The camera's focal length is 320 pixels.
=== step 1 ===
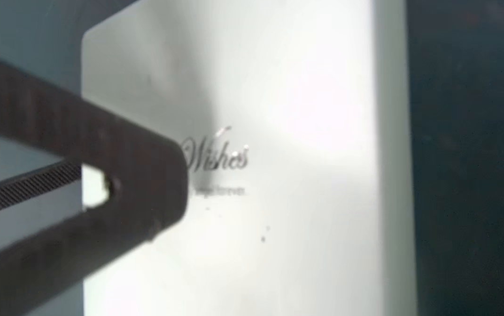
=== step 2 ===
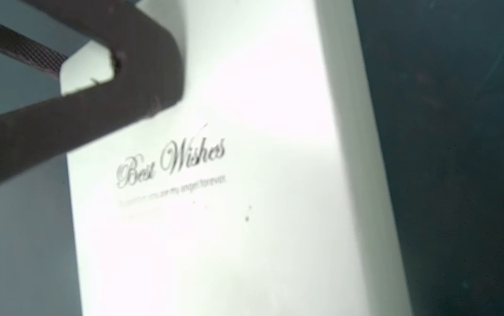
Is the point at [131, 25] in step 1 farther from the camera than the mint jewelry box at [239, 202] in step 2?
Yes
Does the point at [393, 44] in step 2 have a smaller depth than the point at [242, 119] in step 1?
No
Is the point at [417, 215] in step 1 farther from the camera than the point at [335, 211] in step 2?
Yes
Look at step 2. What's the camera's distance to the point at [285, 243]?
Approximately 65 mm
